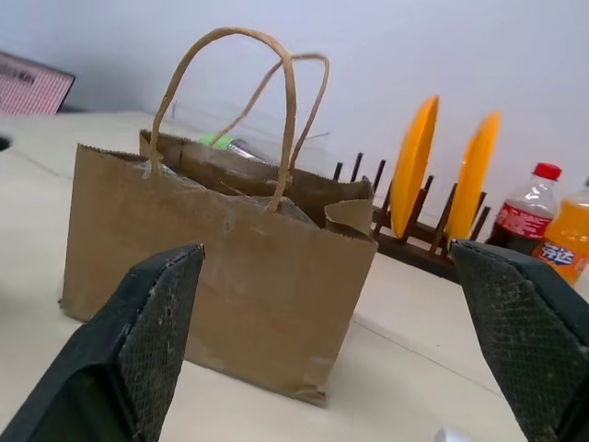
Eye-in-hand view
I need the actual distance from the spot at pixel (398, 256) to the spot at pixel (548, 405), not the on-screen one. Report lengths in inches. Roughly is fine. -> That's roughly 16 in.
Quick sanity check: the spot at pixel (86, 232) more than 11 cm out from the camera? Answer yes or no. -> yes
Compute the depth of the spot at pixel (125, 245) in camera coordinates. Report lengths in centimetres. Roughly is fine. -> I'd estimate 23 cm.
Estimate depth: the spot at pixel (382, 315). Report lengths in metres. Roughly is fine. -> Approximately 0.34 m.
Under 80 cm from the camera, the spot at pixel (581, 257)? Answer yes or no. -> yes
